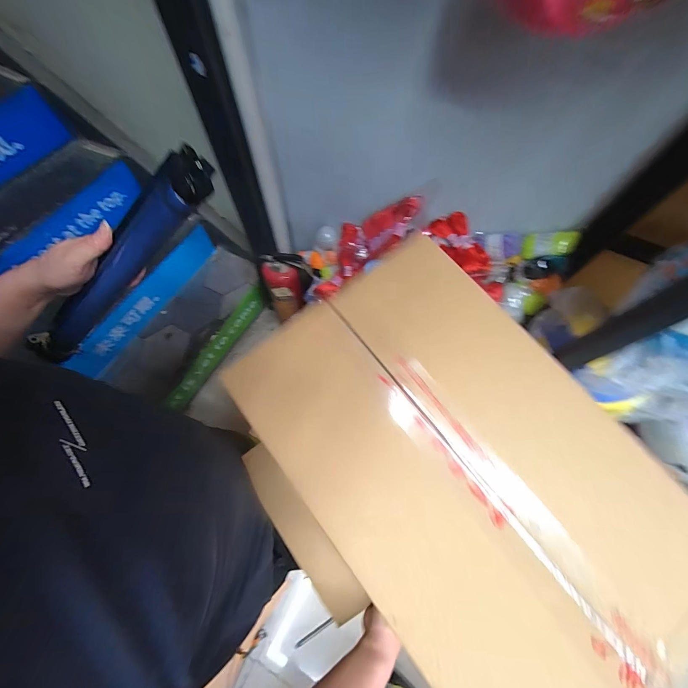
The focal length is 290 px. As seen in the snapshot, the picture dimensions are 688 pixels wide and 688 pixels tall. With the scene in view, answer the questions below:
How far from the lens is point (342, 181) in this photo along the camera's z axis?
32.70 inches

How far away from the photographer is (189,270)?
120.0 centimetres

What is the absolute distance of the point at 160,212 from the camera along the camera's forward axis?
306 mm

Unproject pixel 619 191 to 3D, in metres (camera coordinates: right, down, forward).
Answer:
(0.486, -0.269, 0.515)

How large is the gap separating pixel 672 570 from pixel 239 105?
38.06 inches

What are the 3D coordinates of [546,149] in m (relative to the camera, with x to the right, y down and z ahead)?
(0.370, -0.357, 0.535)

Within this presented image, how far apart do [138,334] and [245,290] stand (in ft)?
1.390

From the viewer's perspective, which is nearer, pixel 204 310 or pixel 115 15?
pixel 115 15

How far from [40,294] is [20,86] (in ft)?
3.818

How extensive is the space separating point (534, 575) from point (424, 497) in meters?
0.076

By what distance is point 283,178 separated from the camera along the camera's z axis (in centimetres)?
88.5

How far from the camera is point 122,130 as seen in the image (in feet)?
3.301

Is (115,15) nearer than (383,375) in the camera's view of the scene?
No

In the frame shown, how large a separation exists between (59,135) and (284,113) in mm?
911

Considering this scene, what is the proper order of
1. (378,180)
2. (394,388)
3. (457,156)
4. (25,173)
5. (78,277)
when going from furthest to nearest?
(25,173) → (378,180) → (457,156) → (78,277) → (394,388)

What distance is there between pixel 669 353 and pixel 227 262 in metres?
1.346

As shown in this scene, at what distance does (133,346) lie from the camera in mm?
1064

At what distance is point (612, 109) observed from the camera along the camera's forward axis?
1.488ft

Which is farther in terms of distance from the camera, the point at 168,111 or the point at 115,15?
the point at 168,111

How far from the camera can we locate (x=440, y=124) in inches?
21.38

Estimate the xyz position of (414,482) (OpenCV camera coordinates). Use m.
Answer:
(0.047, 0.091, 0.192)

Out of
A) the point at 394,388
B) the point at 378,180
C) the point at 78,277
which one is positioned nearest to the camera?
the point at 394,388

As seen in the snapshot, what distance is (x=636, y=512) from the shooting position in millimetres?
185
